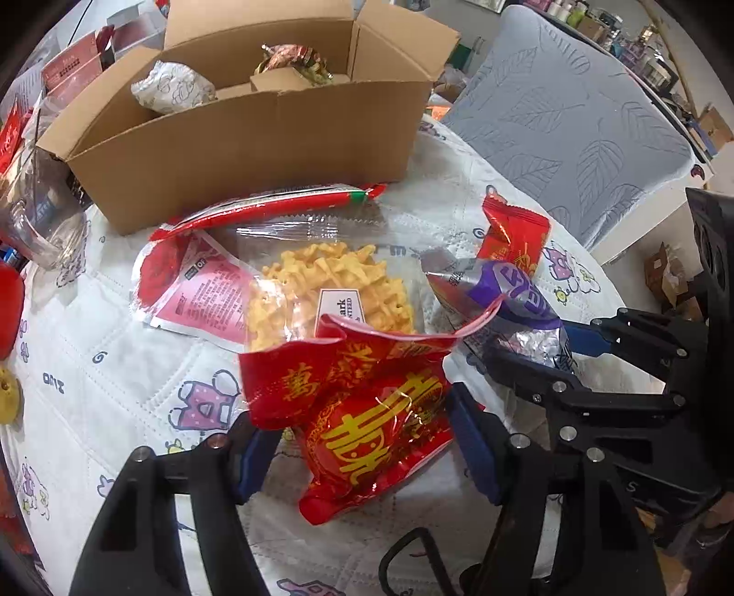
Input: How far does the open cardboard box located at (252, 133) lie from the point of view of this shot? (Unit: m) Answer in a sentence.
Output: Looking through the camera, the open cardboard box located at (252, 133) is about 0.120 meters away.
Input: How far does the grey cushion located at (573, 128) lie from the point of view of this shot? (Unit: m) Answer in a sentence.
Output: Looking through the camera, the grey cushion located at (573, 128) is about 0.311 meters away.
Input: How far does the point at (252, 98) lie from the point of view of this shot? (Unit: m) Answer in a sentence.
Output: Looking through the camera, the point at (252, 98) is about 0.098 meters away.
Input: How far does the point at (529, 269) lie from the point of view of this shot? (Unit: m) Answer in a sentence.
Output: Looking through the camera, the point at (529, 269) is about 0.143 meters away.
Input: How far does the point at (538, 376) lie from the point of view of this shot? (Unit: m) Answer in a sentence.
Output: Looking through the camera, the point at (538, 376) is about 0.110 meters away.
